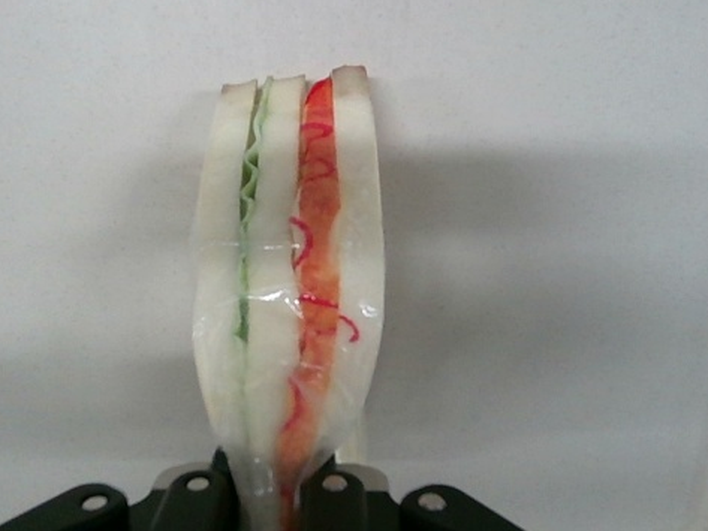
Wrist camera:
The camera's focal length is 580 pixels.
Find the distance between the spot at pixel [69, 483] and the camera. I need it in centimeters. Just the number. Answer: 24.0
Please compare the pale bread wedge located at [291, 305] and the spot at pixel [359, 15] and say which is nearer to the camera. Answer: pale bread wedge located at [291, 305]
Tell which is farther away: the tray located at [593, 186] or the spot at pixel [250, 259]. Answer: tray located at [593, 186]
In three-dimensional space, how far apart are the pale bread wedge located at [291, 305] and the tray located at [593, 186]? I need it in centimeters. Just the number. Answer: 13.8
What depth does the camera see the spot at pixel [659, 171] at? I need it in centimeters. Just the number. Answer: 21.7
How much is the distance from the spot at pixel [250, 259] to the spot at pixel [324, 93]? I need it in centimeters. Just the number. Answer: 6.3
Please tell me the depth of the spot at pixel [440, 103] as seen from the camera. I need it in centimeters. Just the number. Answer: 20.2
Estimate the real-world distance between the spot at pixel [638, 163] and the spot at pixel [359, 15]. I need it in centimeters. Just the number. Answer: 11.4
